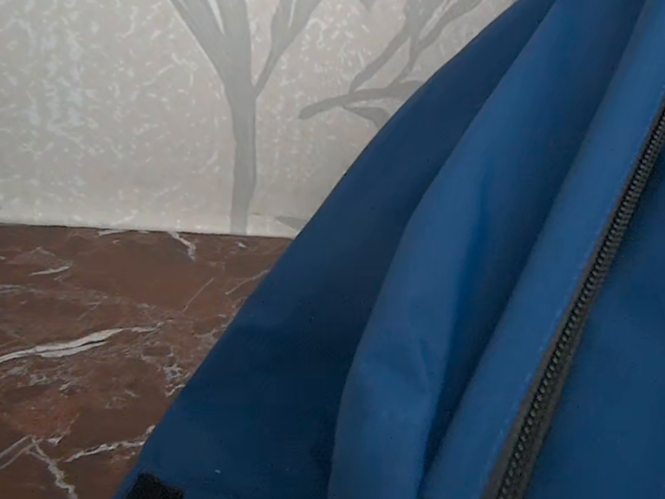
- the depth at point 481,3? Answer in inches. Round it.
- 25 in
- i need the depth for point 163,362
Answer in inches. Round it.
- 19 in
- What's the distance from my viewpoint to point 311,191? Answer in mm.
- 704 mm
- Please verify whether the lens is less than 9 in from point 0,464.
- no
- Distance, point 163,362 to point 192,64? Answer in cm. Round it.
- 30 cm
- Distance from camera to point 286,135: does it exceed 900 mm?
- no
